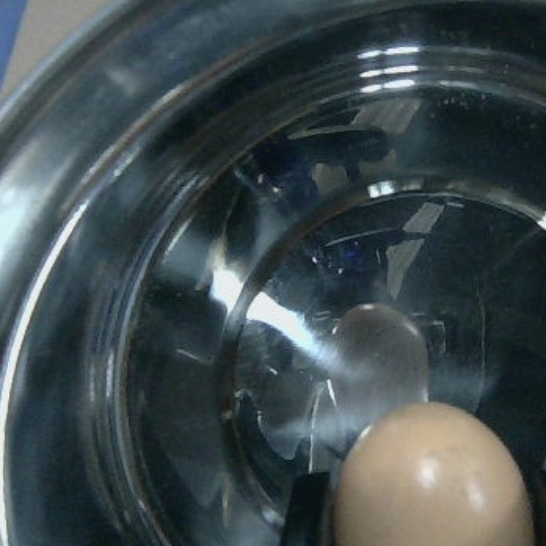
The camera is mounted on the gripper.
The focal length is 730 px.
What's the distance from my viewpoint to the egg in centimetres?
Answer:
about 14.3 centimeters
